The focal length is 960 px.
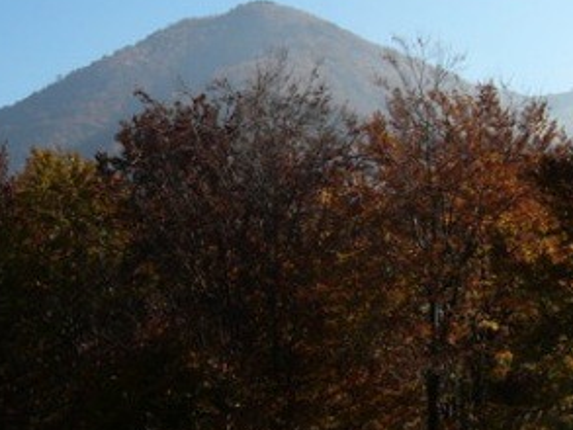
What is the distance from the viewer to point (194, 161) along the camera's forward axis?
20.2 m

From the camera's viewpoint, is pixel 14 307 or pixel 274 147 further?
pixel 14 307

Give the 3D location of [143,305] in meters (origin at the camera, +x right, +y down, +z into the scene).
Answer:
(-3.20, 2.03, 21.44)

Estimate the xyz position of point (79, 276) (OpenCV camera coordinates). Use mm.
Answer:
(-5028, 1492, 23070)

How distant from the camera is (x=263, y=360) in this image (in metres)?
17.9

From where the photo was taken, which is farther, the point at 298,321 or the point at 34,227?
the point at 34,227

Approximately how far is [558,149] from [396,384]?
23.1ft

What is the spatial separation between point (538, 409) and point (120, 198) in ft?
35.7

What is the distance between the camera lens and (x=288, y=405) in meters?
17.1

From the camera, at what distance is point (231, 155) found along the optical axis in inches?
761

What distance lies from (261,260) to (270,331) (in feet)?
4.38

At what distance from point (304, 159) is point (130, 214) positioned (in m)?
5.20

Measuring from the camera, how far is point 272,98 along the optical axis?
785 inches

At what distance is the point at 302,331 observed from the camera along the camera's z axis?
60.1ft

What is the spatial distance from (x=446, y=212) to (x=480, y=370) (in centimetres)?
376

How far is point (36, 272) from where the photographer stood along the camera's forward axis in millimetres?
23311

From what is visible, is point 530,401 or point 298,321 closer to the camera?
point 298,321

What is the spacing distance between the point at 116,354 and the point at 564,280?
939 cm

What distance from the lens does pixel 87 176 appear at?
25842 mm

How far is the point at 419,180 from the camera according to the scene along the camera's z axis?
21.5m

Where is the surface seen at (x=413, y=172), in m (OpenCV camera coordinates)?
(2.83, -0.95, 21.60)
